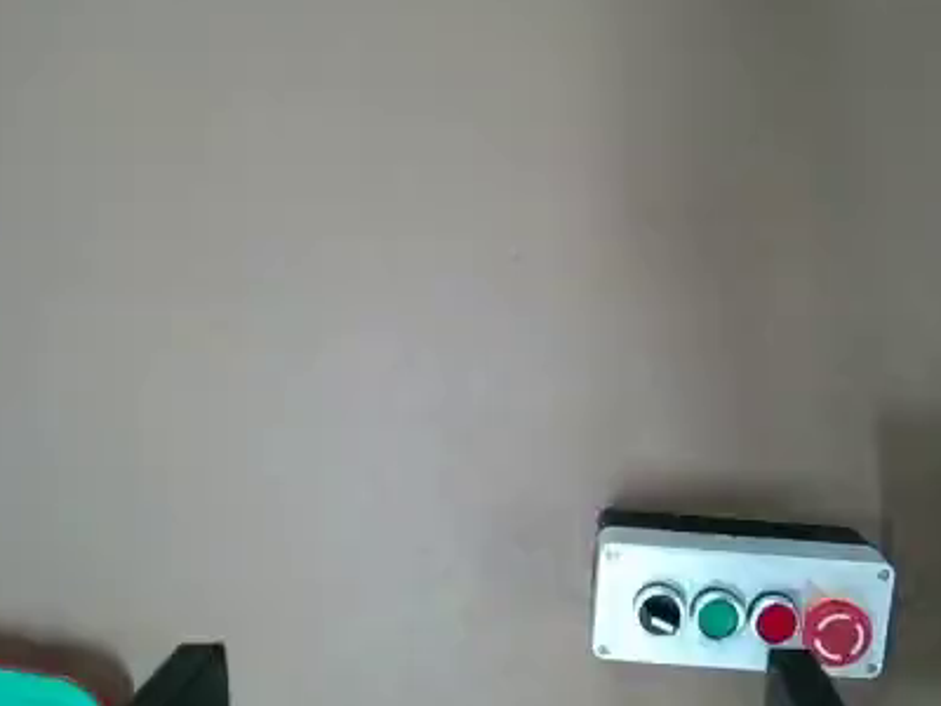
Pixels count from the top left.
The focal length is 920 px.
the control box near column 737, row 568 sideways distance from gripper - 4.3 in to the right
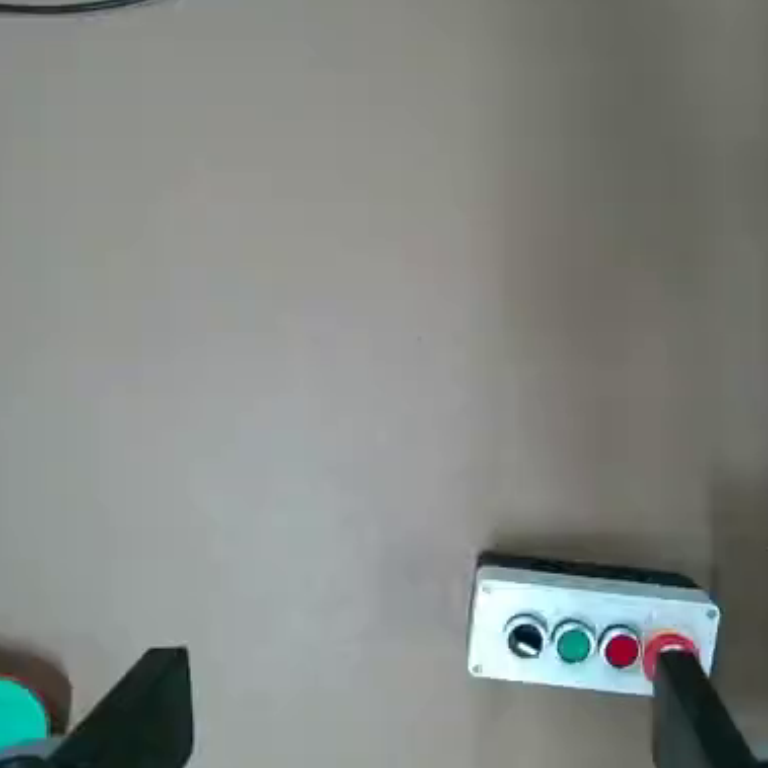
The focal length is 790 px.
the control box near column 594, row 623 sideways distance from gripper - 3.5 in to the right
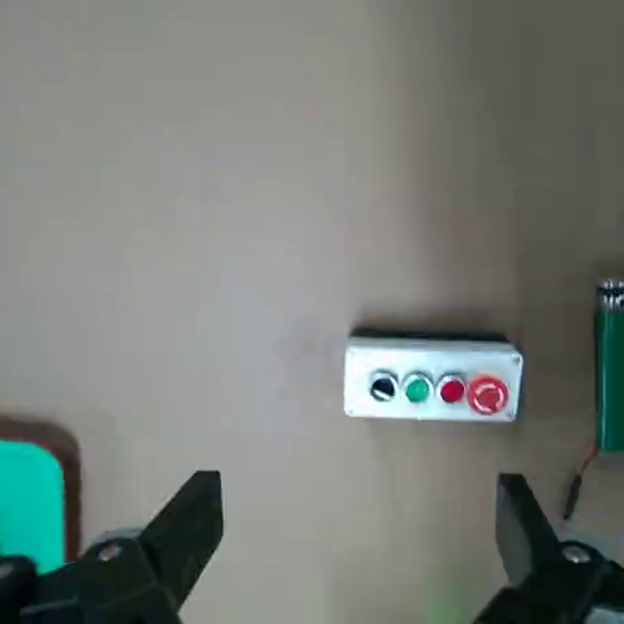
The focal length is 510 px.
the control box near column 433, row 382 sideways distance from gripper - 1.8 in to the right
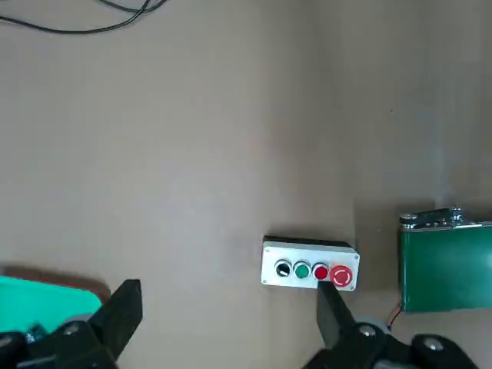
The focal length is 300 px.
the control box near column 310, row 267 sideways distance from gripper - 4.4 in to the right
